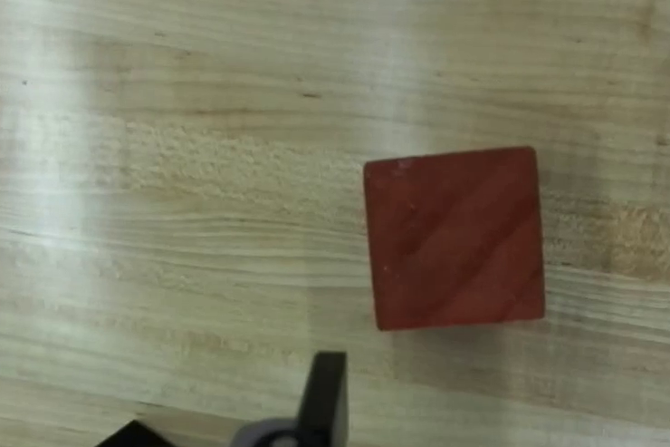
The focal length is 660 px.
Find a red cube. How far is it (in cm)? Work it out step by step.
Pixel: (455, 238)
Opposite edges: (369, 246), (542, 232)
Size in pixels = √((542 − 369)² + (246 − 232)²) = 174 px
Actual size ≈ 4.8 cm
Depth = focal length × actual size ÷ size in pixels = 660 × 4.8 ÷ 174 = 18.2 cm
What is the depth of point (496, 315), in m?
0.188
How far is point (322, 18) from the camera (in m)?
0.232
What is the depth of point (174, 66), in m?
0.237
